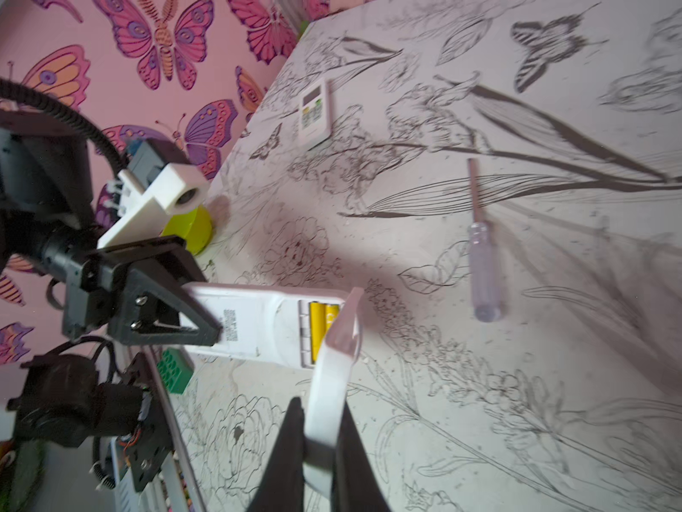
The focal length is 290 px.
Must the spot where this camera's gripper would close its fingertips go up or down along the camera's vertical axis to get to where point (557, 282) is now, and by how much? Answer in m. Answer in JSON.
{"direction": "up", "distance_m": 0.031}

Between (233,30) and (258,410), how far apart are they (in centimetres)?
70.8

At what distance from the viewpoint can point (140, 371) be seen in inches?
17.68

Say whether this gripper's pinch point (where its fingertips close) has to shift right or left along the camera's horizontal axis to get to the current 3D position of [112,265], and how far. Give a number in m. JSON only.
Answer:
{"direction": "left", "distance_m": 0.151}

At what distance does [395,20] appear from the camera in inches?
17.96

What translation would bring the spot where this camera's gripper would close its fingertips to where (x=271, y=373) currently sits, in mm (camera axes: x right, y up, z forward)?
(-69, -74, 224)

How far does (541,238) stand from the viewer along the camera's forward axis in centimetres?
23.1

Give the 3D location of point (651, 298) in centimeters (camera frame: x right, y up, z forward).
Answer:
(18.3, -2.3, 18.9)

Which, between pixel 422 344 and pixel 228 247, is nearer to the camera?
pixel 422 344

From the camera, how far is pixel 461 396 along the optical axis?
0.715 ft

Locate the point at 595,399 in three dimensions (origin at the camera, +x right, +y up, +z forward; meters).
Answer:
(0.147, -0.078, 0.184)

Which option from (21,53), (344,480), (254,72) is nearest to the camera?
(344,480)

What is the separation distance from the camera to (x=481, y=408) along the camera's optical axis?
209mm

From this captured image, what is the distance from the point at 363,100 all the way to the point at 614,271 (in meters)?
0.343

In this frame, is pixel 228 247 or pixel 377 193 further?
pixel 228 247

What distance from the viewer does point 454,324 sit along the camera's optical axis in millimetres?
239

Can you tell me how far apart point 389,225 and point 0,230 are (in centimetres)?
34.2

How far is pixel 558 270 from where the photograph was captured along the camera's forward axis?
0.218 metres

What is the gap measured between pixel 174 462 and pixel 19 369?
206 millimetres

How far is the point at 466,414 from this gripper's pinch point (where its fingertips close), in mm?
161

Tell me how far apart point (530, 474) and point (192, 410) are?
359 millimetres

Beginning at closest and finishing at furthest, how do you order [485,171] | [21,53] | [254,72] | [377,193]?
[485,171] < [377,193] < [21,53] < [254,72]

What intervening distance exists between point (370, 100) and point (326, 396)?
416mm

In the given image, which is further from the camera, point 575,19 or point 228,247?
point 228,247

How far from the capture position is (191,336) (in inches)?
8.46

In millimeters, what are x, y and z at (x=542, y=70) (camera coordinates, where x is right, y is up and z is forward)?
(187, 164, 285)

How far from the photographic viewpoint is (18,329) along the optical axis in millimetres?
514
